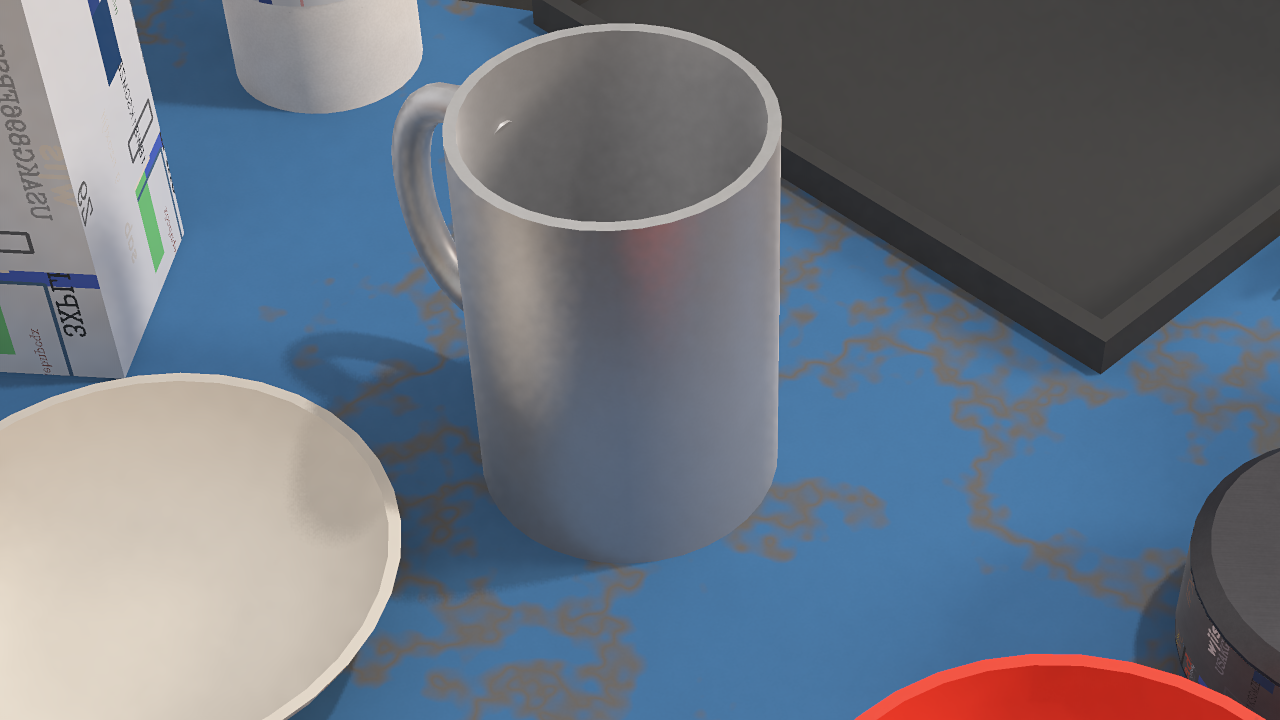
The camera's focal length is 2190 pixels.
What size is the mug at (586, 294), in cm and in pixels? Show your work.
Real size: about 13.1 cm
Endpoints: (586, 25), (586, 559)
Apparent size = 559 - 25 = 534 px
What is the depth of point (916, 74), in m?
0.682
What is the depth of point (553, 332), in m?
0.495
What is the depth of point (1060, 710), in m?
0.465
